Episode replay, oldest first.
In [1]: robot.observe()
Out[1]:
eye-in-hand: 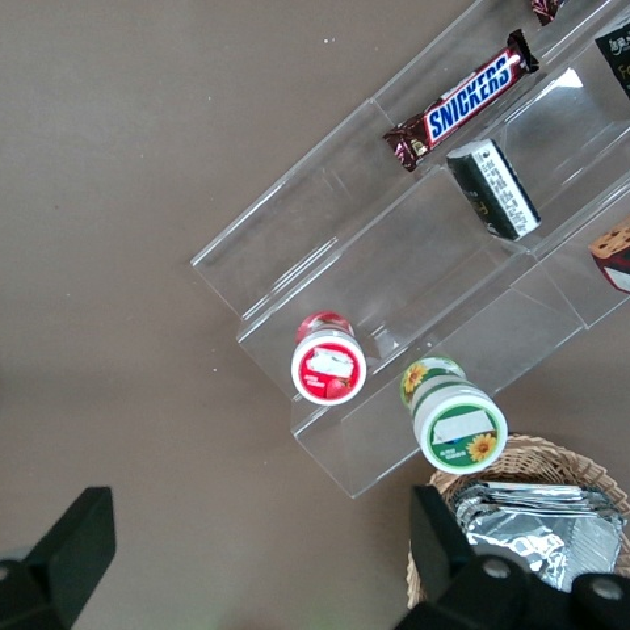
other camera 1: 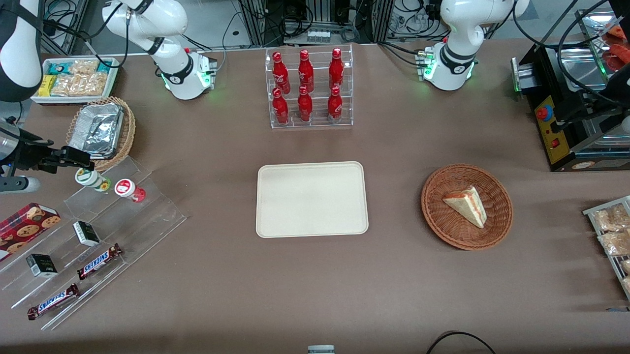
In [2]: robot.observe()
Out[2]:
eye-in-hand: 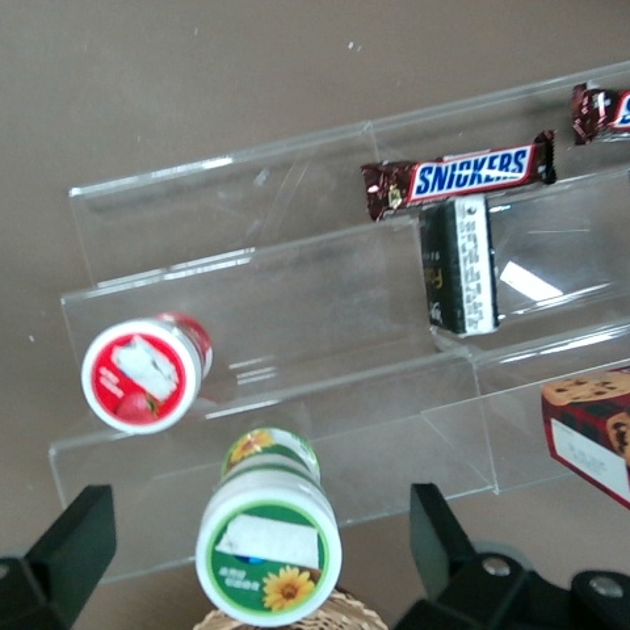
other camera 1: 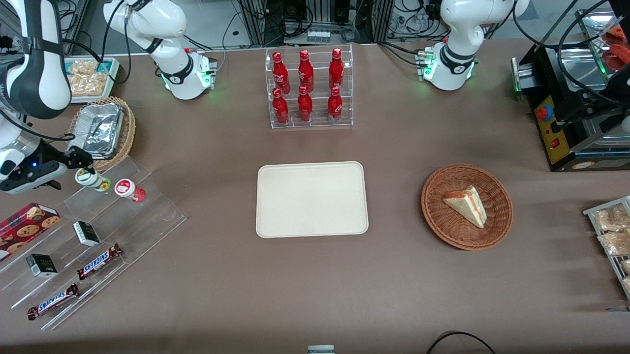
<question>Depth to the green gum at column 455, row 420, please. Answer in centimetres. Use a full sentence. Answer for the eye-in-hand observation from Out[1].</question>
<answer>The camera is separated from the green gum at column 455, row 420 by 31.1 cm.</answer>
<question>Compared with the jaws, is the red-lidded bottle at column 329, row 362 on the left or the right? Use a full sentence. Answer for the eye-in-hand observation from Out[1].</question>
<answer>The lateral correction needed for the red-lidded bottle at column 329, row 362 is to the right.</answer>
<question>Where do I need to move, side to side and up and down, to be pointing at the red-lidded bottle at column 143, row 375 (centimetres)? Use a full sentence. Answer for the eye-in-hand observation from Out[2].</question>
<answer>The gripper is lined up with the red-lidded bottle at column 143, row 375 once it moves 6.4 cm to the left and 1.4 cm up.</answer>
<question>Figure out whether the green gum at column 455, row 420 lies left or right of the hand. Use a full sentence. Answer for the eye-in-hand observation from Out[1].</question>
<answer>The green gum at column 455, row 420 is positioned to the gripper's right.</answer>
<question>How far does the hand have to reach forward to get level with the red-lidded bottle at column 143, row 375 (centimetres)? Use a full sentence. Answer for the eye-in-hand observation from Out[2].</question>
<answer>The axial distance from the jaws to the red-lidded bottle at column 143, row 375 is 8.9 cm.</answer>
